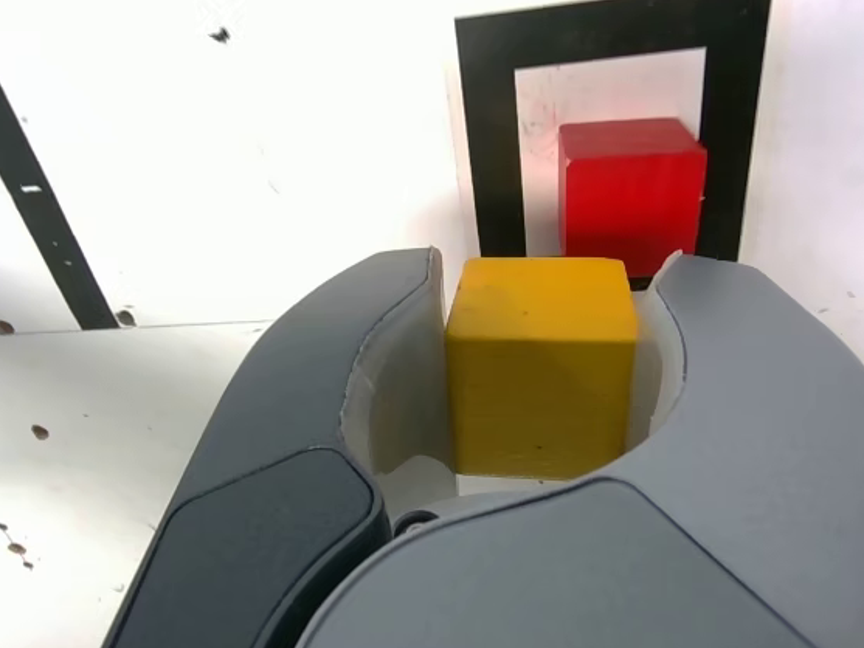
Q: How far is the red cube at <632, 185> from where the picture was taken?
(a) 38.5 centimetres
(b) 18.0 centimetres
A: b
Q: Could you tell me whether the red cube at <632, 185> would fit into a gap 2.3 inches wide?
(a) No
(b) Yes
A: b
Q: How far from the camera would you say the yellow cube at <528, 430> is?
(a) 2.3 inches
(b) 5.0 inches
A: b
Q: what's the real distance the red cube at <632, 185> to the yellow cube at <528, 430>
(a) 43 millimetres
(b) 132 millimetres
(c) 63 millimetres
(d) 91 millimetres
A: d
